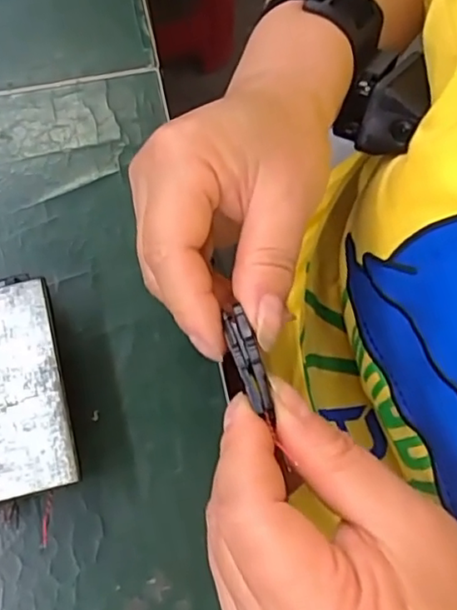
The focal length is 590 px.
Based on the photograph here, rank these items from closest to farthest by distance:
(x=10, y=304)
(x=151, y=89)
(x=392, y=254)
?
(x=10, y=304) < (x=392, y=254) < (x=151, y=89)

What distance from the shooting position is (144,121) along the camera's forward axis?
0.985ft

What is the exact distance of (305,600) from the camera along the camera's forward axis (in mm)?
161

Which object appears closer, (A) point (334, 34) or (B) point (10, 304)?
(B) point (10, 304)

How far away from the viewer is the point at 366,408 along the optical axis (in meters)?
0.31

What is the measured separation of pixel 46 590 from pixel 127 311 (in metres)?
0.12

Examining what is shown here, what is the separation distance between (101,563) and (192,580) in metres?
0.04

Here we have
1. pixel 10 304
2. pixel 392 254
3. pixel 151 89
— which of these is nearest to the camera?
pixel 10 304

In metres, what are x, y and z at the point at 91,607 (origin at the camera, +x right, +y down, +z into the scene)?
(-0.056, 0.117, 0.242)

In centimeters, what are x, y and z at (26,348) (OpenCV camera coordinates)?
(-8.0, 1.6, 22.6)

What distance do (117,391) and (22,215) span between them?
0.323ft

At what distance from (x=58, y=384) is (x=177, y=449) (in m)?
0.06

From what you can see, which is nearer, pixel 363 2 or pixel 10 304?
pixel 10 304

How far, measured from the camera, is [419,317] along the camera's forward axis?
0.827 ft

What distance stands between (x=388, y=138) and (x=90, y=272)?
5.94 inches

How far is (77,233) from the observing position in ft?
0.92

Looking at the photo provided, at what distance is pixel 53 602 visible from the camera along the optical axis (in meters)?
0.24

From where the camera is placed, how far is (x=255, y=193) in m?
0.21

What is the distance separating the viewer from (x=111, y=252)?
28.3 centimetres

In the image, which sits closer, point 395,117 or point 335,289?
point 395,117

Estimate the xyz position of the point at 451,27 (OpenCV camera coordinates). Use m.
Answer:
(0.089, -0.114, 0.247)

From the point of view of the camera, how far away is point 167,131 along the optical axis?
0.667ft

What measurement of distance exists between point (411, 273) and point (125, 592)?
170 millimetres
